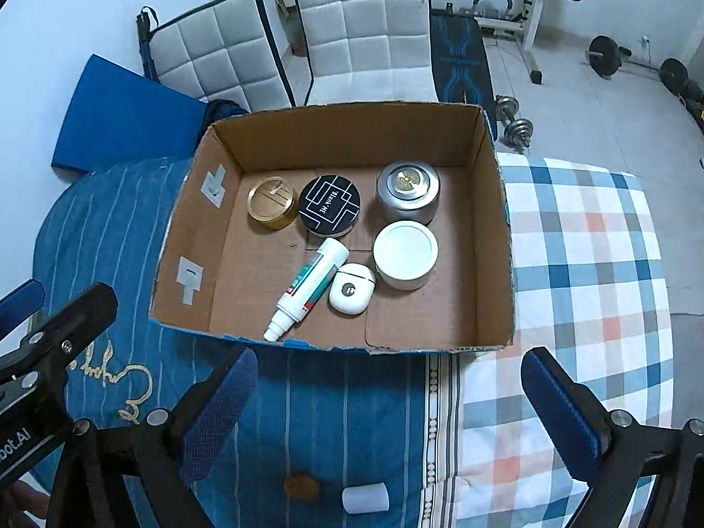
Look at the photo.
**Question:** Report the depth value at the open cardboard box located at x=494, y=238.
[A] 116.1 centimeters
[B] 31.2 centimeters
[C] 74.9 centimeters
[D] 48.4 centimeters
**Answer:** B

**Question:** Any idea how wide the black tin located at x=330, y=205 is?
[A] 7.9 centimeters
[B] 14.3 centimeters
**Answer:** A

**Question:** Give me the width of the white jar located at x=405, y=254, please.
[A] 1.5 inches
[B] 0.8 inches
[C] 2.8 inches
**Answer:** C

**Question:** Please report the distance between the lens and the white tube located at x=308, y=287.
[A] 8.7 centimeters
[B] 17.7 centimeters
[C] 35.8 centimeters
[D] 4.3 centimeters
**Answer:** C

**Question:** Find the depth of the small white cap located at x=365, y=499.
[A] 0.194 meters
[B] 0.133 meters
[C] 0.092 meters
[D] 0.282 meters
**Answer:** D

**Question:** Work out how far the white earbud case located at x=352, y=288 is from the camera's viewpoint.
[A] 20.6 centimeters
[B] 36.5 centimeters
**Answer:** B

